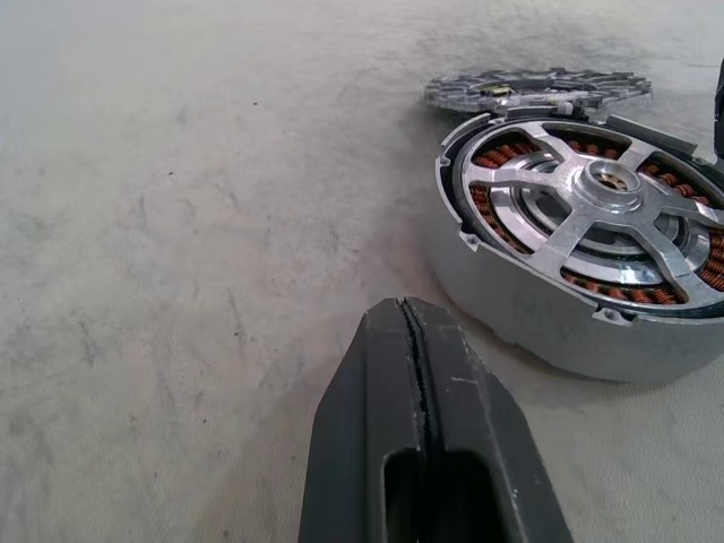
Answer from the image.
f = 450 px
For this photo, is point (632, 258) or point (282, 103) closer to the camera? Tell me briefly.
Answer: Point (632, 258).
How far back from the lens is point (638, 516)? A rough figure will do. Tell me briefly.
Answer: Estimated at 81 mm.
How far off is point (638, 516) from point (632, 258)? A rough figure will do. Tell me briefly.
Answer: ~58 mm
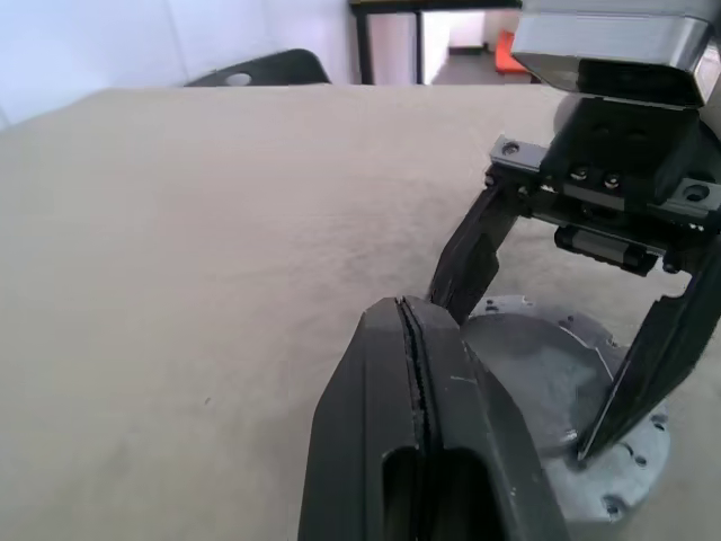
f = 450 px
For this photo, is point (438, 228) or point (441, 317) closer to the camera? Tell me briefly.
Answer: Point (441, 317).
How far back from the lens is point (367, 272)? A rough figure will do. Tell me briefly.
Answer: Estimated at 246 mm.
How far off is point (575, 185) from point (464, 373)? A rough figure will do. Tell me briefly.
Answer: ~106 mm
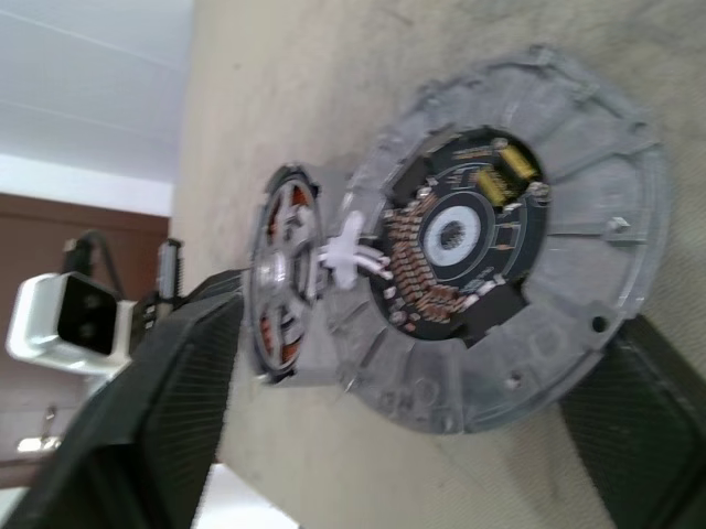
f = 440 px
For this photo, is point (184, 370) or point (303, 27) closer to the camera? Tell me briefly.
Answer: Point (184, 370).
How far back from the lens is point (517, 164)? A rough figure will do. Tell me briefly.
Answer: Estimated at 94 mm.
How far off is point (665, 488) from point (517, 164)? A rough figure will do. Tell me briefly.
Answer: ~64 mm
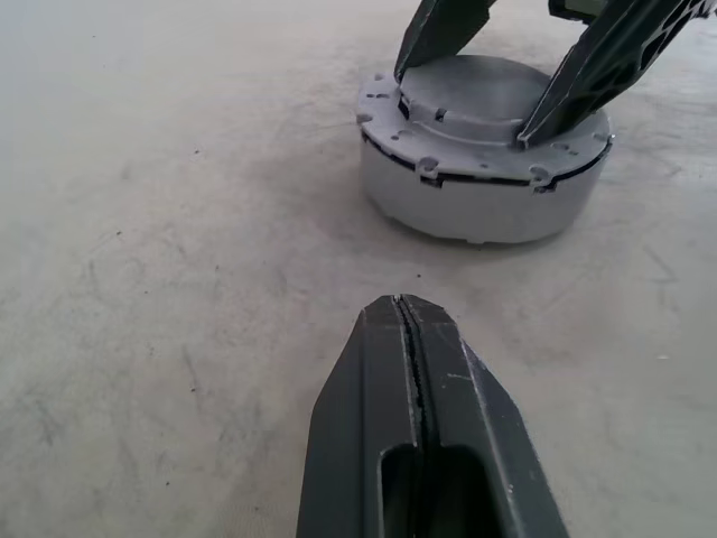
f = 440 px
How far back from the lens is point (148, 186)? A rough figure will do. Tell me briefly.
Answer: Estimated at 166 mm.
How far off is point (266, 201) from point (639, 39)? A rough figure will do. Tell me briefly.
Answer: ~124 mm
